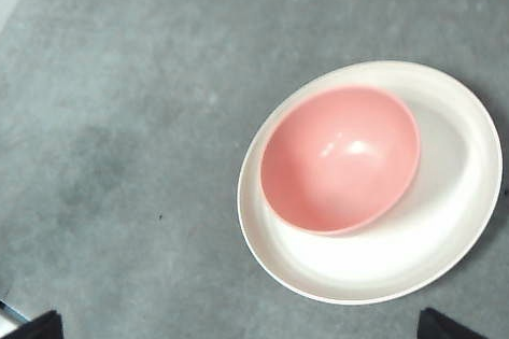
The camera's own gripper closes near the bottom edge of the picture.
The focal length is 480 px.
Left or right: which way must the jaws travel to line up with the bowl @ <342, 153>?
The bowl @ <342, 153> is positioned to the gripper's right.
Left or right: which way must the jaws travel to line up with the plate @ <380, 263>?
The plate @ <380, 263> is positioned to the gripper's right.
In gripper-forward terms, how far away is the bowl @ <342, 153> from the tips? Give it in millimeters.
For the fingertips to be even with the bowl @ <342, 153>, the arm must advance 292 mm.
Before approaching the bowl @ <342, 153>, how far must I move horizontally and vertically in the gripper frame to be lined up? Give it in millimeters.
Aligning the claw with the bowl @ <342, 153> in the gripper's own frame takes 86 mm right and 32 mm down.
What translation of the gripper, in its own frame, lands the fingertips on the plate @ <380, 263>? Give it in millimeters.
The hand-frame displacement from the fingertips to the plate @ <380, 263> is 103 mm right, 96 mm down and 216 mm forward.
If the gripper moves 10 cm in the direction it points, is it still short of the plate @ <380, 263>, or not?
yes
